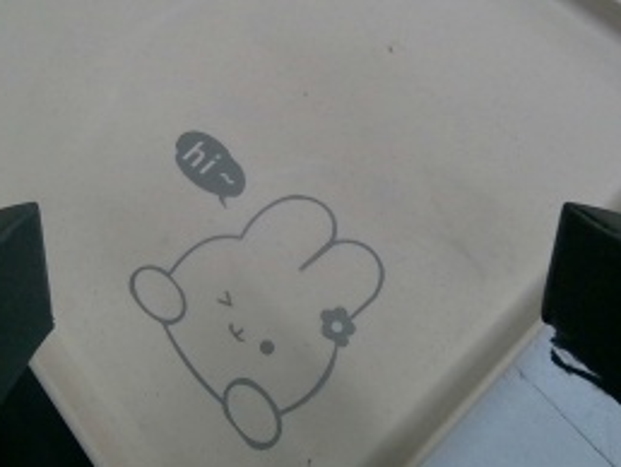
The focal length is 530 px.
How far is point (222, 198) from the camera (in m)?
0.19
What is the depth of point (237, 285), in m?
0.17
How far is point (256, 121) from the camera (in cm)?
20.2
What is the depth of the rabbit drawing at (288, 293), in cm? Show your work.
Actual size ≈ 7.0 cm
Endpoints: (188, 370), (356, 242)
Size in the image = √((356 - 188)² + (370 - 242)²) = 211 px
Depth = focal length × actual size / size in the image = 530 × 7.0 / 211 = 17.6 cm
